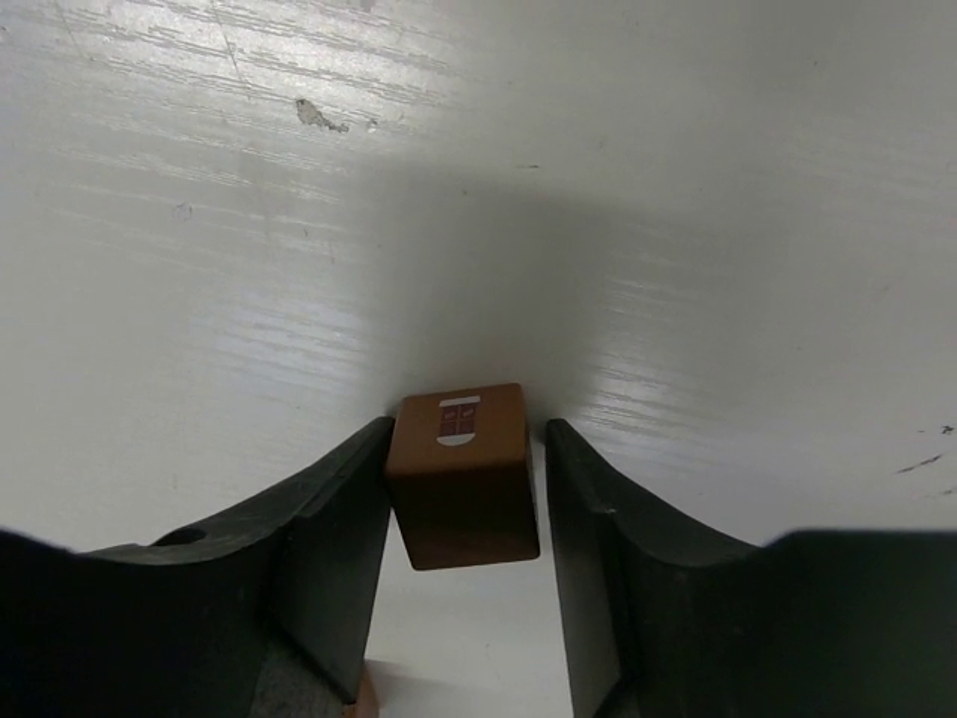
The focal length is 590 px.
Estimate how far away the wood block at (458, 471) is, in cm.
13.6
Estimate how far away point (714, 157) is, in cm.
11.8
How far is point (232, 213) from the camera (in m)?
0.124
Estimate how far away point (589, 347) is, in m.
0.139
